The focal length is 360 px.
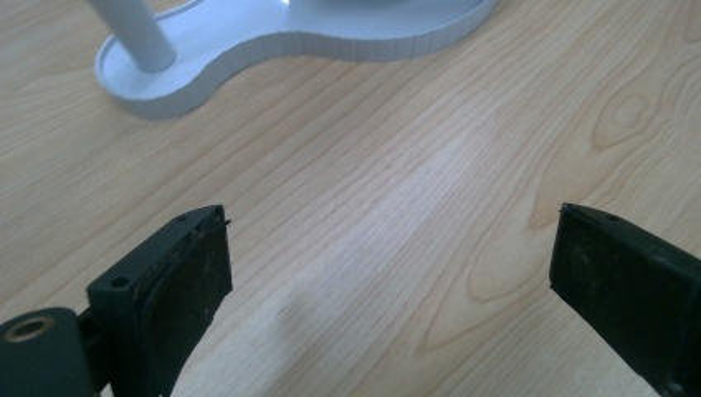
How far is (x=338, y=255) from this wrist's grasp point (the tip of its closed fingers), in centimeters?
4.5

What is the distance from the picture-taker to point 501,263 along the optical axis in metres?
0.15

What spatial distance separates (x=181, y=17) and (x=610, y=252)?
0.22 metres

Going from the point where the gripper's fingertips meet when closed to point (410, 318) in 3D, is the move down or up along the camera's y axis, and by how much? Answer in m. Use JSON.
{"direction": "down", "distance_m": 0.040}

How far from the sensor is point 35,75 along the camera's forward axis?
0.637 feet

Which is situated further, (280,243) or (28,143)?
(28,143)

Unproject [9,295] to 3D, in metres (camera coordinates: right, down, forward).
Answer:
(-0.141, 0.040, 0.147)

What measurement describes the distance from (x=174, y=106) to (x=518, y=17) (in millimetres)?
197

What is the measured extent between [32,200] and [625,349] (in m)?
0.23

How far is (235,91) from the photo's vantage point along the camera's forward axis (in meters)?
0.19

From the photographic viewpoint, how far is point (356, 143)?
6.88 inches

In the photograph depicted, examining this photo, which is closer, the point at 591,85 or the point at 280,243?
the point at 280,243

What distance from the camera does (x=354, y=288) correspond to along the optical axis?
0.15 meters

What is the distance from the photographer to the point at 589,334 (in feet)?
0.45

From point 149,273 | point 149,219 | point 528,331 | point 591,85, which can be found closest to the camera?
point 149,273

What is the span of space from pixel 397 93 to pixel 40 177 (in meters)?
0.18

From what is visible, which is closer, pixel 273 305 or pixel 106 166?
pixel 273 305

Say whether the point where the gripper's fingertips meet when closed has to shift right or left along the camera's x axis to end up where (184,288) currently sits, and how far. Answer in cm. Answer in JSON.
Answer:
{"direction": "left", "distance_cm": 4.4}

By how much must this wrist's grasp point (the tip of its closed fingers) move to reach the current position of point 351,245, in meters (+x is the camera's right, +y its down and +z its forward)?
(-0.009, 0.013, 0.041)

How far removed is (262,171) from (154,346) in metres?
0.11

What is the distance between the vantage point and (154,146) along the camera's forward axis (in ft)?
0.57

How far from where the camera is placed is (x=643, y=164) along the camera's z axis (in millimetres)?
168

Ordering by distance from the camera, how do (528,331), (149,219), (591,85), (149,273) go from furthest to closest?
(591,85), (149,219), (528,331), (149,273)

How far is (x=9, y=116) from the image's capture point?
0.601 feet

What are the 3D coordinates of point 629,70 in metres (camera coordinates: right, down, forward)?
(0.149, -0.069, 0.191)

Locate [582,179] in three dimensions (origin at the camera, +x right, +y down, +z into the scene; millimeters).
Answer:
(108, -9, 165)

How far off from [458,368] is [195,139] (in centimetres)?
15.5
